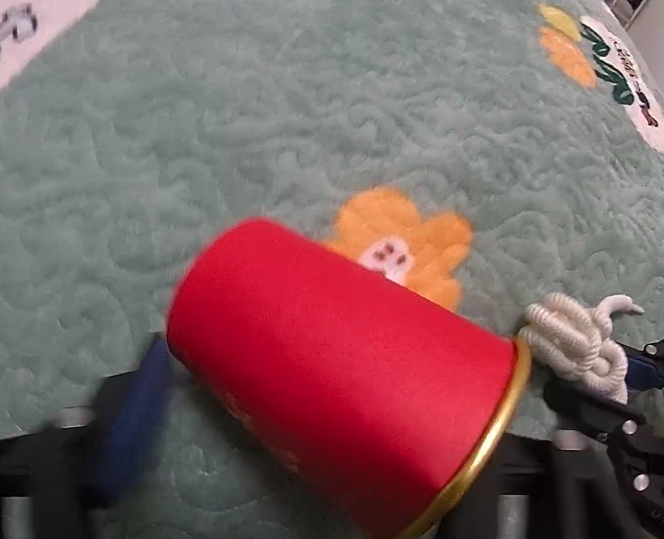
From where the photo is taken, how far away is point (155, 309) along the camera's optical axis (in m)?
0.127

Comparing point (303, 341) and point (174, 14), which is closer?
point (303, 341)

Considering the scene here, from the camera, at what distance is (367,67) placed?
0.685ft

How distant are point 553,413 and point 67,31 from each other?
33.7 cm

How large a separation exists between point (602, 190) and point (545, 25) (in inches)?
8.43

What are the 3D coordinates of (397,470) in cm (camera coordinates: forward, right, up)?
(6.9, 1.4, -3.8)

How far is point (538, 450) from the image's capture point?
0.244 ft

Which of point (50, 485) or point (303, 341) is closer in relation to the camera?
point (50, 485)

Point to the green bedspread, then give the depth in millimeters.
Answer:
(265, 113), 178 millimeters

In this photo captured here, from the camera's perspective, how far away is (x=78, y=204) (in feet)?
0.440

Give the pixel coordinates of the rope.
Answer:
(575, 339)

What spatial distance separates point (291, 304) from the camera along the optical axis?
89 mm

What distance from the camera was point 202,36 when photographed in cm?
19.2

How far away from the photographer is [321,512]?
11.5cm

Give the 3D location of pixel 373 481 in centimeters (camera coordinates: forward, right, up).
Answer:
(7.2, 1.0, -4.2)

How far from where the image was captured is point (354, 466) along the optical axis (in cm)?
7.4

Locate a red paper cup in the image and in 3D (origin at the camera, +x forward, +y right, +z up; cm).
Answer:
(342,384), at (7.9, 0.3, -2.3)

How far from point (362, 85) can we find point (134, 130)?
12.2 centimetres

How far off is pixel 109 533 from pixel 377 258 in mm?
142

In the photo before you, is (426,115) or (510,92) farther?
(510,92)
